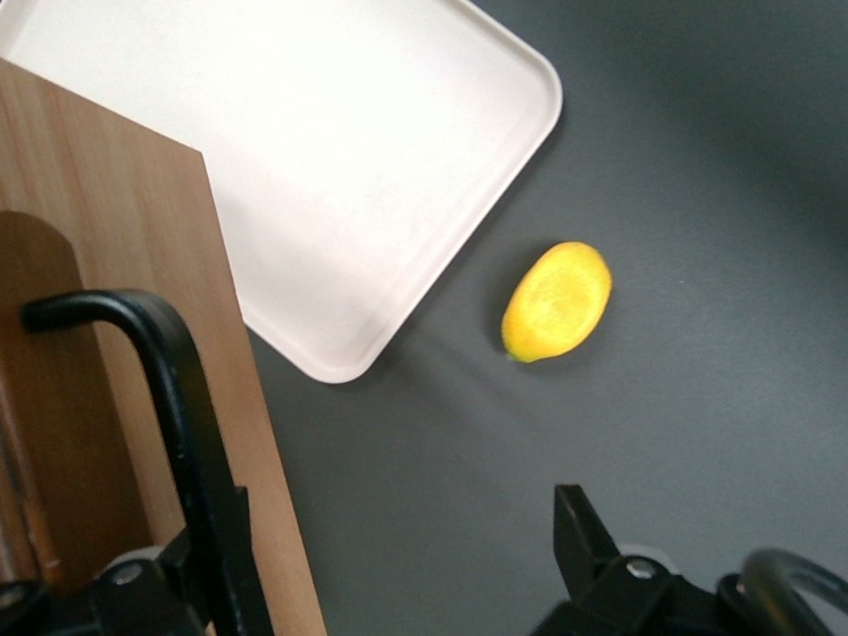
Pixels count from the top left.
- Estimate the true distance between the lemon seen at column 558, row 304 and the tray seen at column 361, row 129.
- 183 millimeters.
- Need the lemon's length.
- 85 millimeters.
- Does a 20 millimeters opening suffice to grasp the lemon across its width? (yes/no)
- No.
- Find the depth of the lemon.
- 317 millimeters.
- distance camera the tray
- 358 millimeters.
